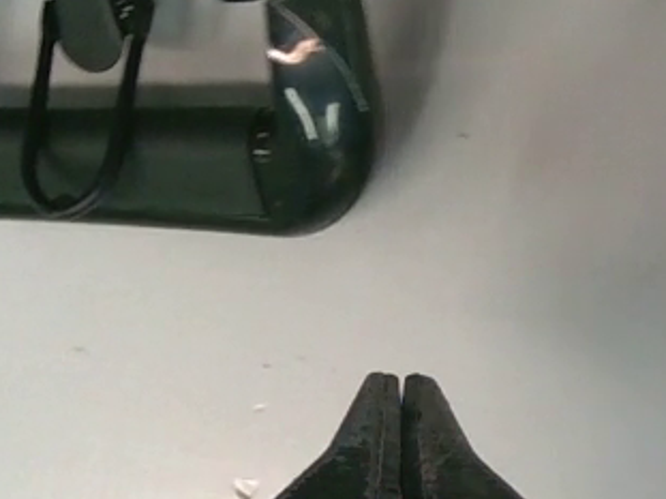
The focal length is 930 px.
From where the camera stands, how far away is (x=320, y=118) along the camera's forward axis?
176 millimetres

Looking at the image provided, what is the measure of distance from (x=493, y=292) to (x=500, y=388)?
1.9 centimetres

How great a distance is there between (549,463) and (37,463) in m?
0.13

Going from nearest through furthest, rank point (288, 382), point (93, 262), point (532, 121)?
point (532, 121) < point (288, 382) < point (93, 262)

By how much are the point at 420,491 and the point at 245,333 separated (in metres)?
0.12

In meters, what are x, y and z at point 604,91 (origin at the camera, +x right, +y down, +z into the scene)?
(0.053, -0.031, 0.177)

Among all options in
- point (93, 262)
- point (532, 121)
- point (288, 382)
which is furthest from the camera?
point (93, 262)

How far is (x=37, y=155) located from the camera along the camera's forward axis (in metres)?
0.21

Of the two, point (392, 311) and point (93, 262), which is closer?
point (392, 311)

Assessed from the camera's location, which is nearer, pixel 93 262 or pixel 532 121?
pixel 532 121

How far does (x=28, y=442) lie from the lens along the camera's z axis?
23.5cm

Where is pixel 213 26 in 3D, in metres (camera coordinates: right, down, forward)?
(-0.027, -0.051, 0.219)

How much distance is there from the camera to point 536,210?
0.595 feet

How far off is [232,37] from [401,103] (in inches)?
1.82

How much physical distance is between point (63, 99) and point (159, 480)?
0.10m

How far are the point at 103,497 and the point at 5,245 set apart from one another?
0.07m

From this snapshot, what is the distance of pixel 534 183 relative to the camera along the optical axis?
0.18 m

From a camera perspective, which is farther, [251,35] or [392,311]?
[251,35]

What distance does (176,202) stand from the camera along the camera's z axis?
0.20 m

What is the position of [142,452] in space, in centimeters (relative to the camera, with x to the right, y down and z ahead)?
(-4.4, 4.8, 22.0)

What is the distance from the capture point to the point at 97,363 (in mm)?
227

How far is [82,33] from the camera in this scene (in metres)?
0.21

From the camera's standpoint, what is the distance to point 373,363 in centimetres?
19.5
